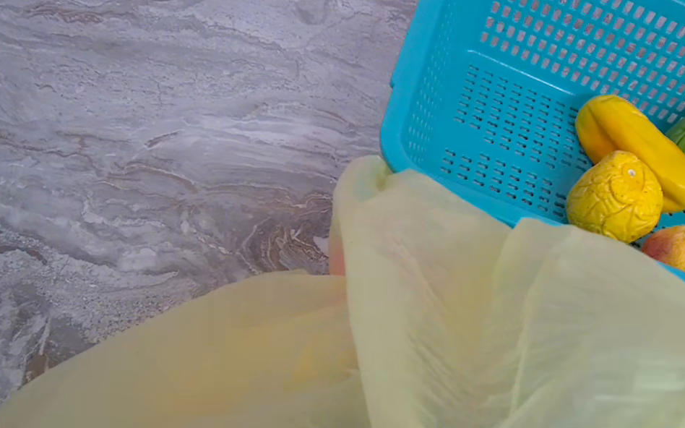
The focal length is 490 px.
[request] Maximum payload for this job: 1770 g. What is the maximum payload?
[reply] 1770 g
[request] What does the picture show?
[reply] A blue basket with fruit-like items on a grey marbled surface, partly covered by a translucent yellowish plastic bag or sheet.
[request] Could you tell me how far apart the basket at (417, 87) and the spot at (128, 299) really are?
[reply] 232 millimeters
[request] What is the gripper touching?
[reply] Apparently a thin yellowish plastic bag
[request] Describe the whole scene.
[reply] A blue perforated basket sits at the upper right on a grey marbled surface, with yellow and reddish fruit-like items inside. A thin, translucent yellowish plastic sheet or bag covers much of the lower part of the view.
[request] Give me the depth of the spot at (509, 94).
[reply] 468 millimeters
